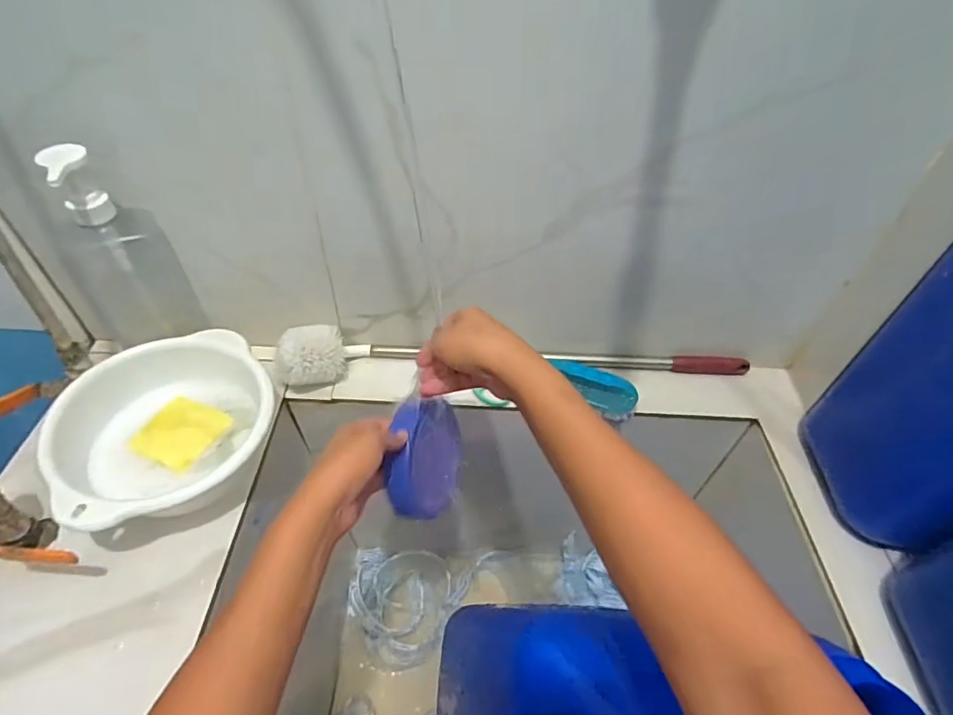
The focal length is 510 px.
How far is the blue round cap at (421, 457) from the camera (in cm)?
50.9
